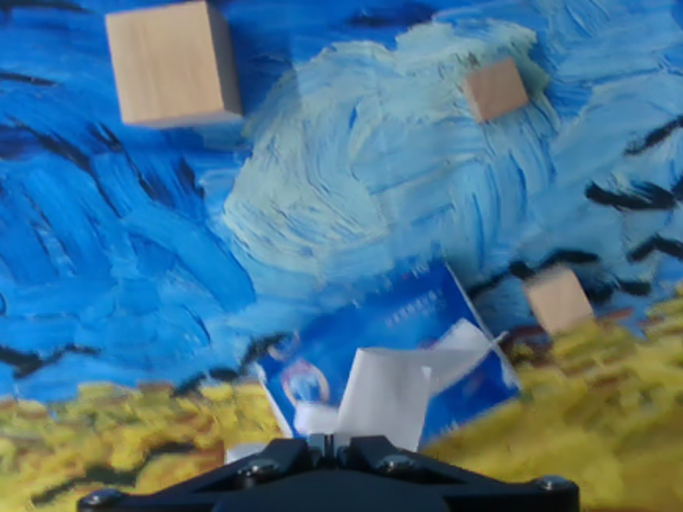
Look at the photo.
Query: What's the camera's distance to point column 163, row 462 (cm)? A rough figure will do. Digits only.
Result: 48
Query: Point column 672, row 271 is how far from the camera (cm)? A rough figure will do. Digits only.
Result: 46
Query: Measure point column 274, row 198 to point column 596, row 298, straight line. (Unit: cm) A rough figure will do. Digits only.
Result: 22
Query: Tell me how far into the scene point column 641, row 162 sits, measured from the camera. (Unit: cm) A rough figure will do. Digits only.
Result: 45
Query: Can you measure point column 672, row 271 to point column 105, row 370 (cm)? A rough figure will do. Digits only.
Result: 38
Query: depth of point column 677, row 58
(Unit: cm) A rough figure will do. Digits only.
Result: 45
